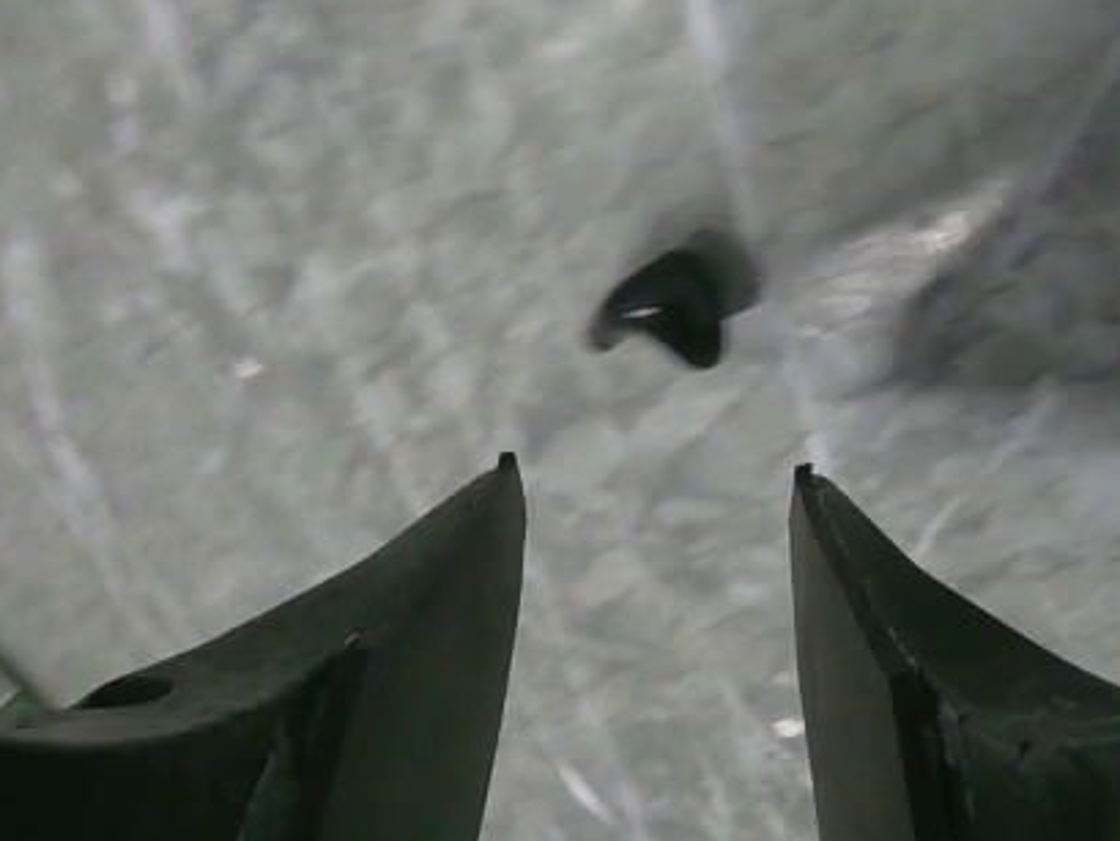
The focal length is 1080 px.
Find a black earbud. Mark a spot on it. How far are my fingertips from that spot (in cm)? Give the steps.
Where the fingertips would meet: pixel (655, 492), depth ≈ 14.9 cm
Black earbud: pixel (680, 299), depth ≈ 16.0 cm
Forward = object depth - fingertip depth = 16.0 - 14.9 = 1.1 cm
Right of the fingertips ≈ 0.3 cm
Down from the fingertips ≈ -2.7 cm
Total distance = √(forward² + right² + down²) = √(1.1² + 0.3² + (-2.7)²) = 2.9 cm
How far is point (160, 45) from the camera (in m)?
0.194
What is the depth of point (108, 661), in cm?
42.0
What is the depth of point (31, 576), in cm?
40.4
